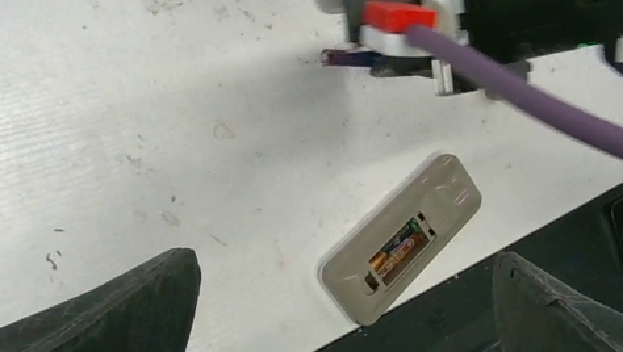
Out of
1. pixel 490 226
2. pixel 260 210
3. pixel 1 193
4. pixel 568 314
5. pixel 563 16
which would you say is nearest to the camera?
pixel 568 314

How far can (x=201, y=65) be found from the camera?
0.343 m

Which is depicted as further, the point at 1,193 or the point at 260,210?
the point at 260,210

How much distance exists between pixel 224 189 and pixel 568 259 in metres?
0.296

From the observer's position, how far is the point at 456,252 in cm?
40.8

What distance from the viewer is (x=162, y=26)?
0.336 metres

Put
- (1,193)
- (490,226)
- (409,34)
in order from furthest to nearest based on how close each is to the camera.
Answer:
1. (490,226)
2. (1,193)
3. (409,34)

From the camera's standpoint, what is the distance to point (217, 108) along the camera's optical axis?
1.130ft

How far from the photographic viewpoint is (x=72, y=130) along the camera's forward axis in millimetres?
311

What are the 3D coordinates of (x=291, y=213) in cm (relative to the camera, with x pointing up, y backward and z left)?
(-2.4, -35.7, 1.2)

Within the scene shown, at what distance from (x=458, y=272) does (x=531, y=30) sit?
21.5 cm

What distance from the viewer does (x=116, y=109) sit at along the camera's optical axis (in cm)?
32.1

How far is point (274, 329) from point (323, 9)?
0.690 feet

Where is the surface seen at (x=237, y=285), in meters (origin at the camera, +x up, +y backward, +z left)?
(-0.065, -0.338, 0.043)

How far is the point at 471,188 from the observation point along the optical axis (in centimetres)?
39.5

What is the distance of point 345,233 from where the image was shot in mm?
371

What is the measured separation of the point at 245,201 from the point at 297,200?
0.112 ft

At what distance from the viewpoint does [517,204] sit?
43.7 centimetres

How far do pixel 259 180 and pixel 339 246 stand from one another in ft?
0.224

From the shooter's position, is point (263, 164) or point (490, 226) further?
point (490, 226)

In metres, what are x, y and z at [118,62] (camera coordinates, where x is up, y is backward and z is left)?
(0.062, -0.324, 0.104)

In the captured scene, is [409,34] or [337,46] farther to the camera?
[337,46]

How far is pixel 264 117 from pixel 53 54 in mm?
119
